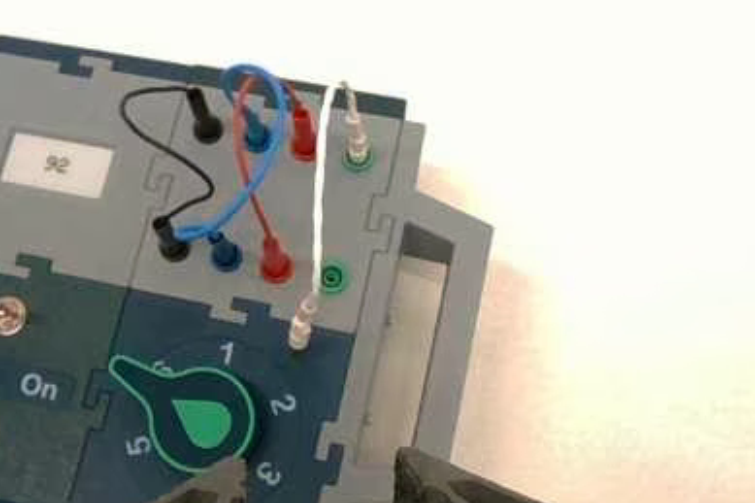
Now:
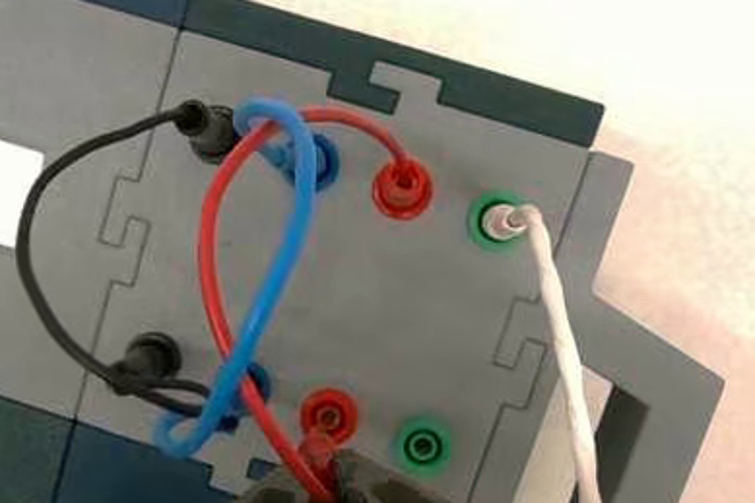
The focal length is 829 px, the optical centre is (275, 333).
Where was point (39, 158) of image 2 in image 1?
[112, 152]
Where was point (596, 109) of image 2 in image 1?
[403, 102]
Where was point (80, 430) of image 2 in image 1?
[132, 293]
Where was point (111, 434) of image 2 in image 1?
[151, 293]
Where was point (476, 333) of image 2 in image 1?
[354, 215]
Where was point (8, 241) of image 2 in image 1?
[94, 195]
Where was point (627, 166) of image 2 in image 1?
[423, 126]
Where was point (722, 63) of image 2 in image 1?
[504, 125]
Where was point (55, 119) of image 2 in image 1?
[120, 131]
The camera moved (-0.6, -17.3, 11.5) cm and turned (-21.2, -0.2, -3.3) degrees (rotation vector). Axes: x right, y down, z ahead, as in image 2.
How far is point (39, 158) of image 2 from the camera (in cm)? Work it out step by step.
In image 1: (112, 152)
Lens distortion: small
Without the rotation = (112, 152) rotated by (21.2, 0.2, 3.3) degrees = (109, -227)
Disparity in y = -227 − 158 = -385 px
Pixels from centre = -227 − 333 = -560 px
Depth = (focal length × move down − pixels from centre × move ahead) ÷ disparity = (829 × (-17.3) − (-560) × 11.5) ÷ (-385) = (-14341.7 − (-6440)) ÷ (-385) = -7901.7 ÷ (-385) = 20.5 cm
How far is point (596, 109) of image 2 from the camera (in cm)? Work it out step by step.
In image 1: (403, 102)
Lens distortion: small
Without the rotation = (403, 102) rotated by (21.2, 0.2, 3.3) degrees = (458, -276)
Disparity in y = -276 − 109 = -385 px
Pixels from centre = -276 − 333 = -609 px
Depth = (focal length × move down − pixels from centre × move ahead) ÷ disparity = (829 × (-17.3) − (-609) × 11.5) ÷ (-385) = (-14341.7 − (-7003.5)) ÷ (-385) = -7338.2 ÷ (-385) = 19.1 cm
